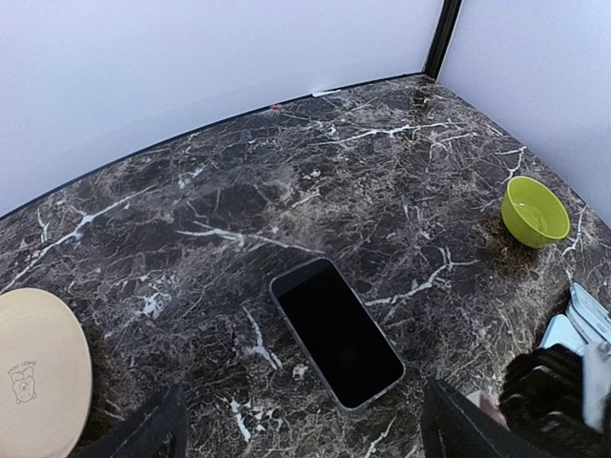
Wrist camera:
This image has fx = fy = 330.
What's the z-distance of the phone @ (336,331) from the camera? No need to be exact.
About 29 centimeters.
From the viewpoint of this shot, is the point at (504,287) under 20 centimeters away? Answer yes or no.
no
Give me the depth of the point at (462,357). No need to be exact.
Roughly 29 centimeters.
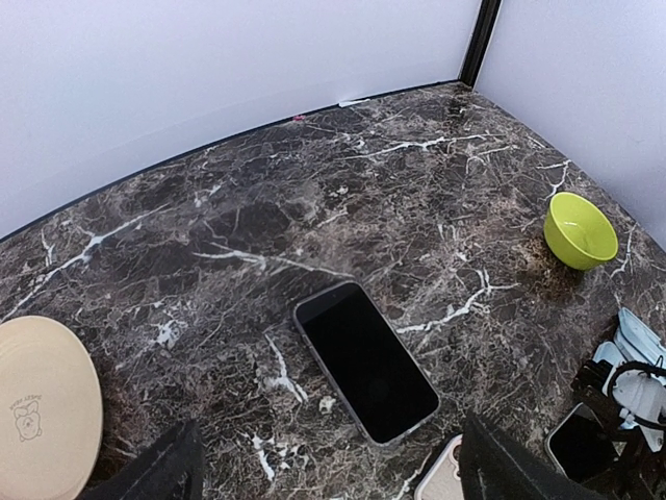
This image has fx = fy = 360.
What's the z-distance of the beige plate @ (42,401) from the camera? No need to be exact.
About 24 centimeters.
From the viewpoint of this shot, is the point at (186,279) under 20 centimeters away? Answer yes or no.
no
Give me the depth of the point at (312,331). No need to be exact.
Roughly 31 centimeters.
